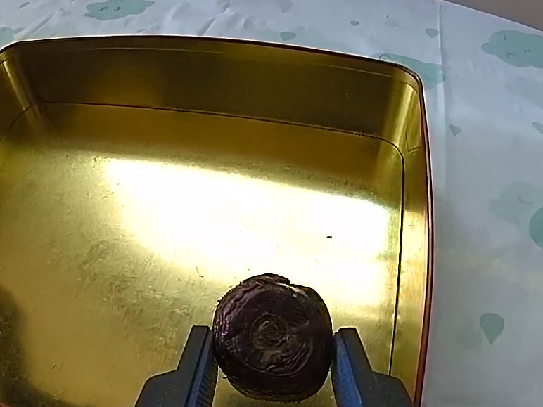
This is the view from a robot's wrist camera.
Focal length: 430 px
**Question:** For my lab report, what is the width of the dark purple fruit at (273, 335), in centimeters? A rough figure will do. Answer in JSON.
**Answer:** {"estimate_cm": 3}

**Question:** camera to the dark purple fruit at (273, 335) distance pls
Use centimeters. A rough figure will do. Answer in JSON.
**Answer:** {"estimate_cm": 11}

